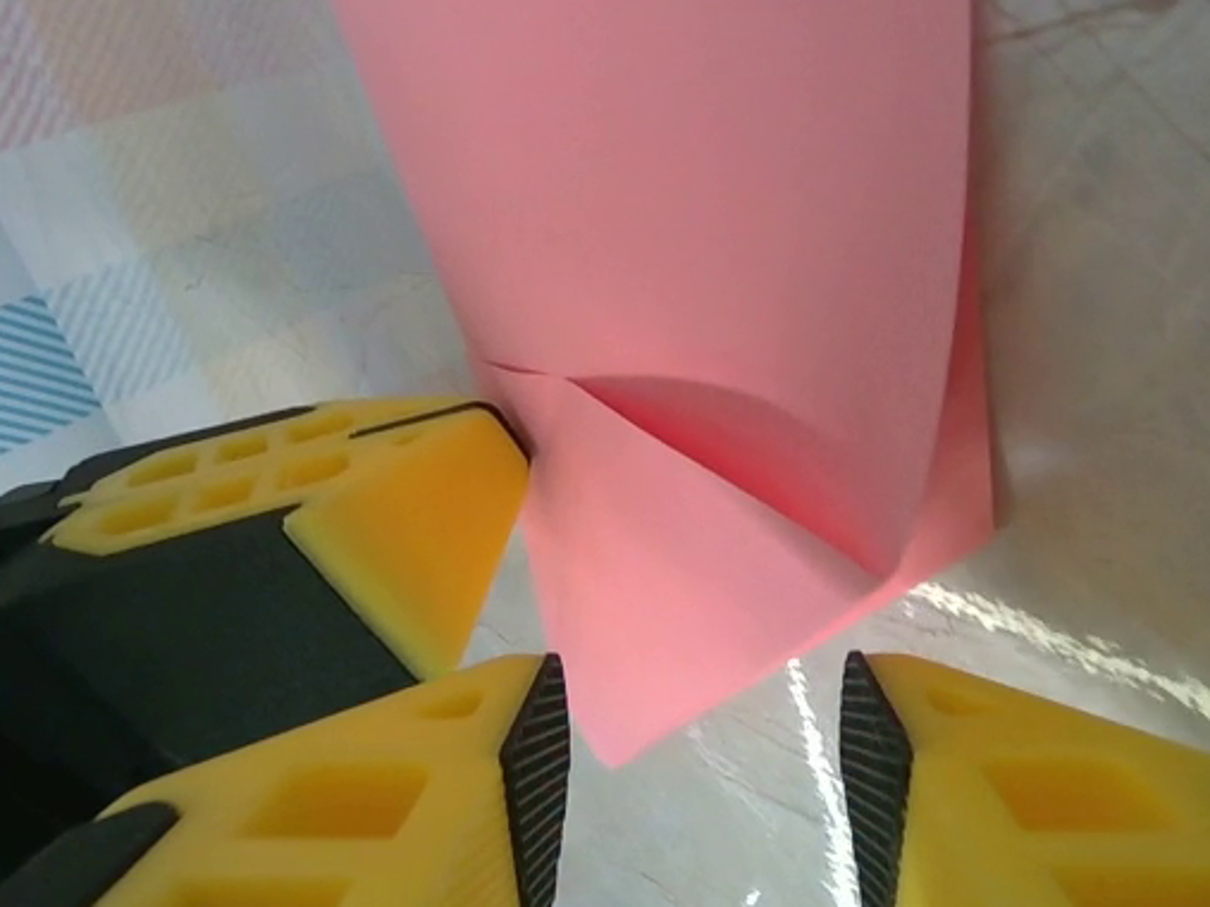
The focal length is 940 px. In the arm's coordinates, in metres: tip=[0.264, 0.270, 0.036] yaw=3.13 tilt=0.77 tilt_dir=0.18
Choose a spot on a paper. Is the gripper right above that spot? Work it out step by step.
Paper: at (676, 130)
Where the gripper would land: (858, 556)
Gap right in the image ~ -0.029 m
Gap up in the image ~ 0.045 m
Image right, in the arm's axes = (cos(yaw), sin(yaw)) = (cos(3.13), sin(3.13)) = (-1.000, 0.012)
Image up, in the arm's axes = (-sin(yaw), cos(yaw)) = (-0.012, -1.000)
Move = gap right * image right + gap up * image up = -0.029 * (-1.000, 0.012) + 0.045 * (-0.012, -1.000) = (0.028, -0.045) m
Target = tip + move = (0.264, 0.270) + (0.028, -0.045) = (0.292, 0.225) m
Length of the move = sqrt(0.028**2 + (-0.045)**2) = 0.053 m
Lined up (within 0.02 m)? 0.053 >= 0.02, so no
